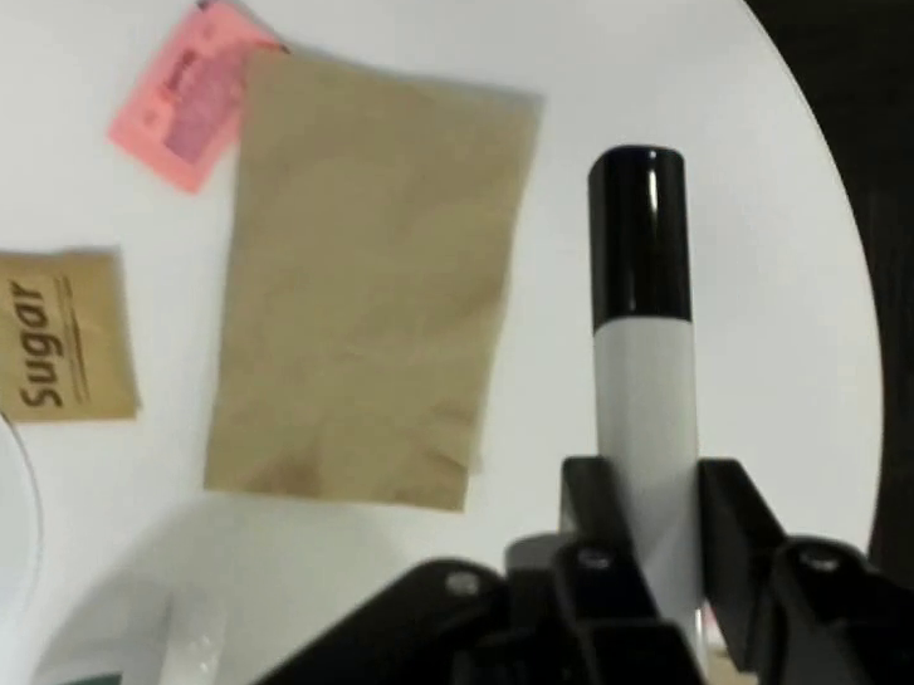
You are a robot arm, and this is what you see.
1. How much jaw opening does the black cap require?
1.8 centimetres
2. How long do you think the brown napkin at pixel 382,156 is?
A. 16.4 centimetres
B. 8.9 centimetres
A.
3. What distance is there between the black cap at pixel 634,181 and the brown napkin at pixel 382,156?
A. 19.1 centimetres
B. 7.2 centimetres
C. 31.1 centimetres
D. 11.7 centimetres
A.
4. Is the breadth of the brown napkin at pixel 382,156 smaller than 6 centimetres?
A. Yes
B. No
B.
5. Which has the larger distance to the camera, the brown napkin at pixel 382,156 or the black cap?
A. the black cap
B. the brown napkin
B.
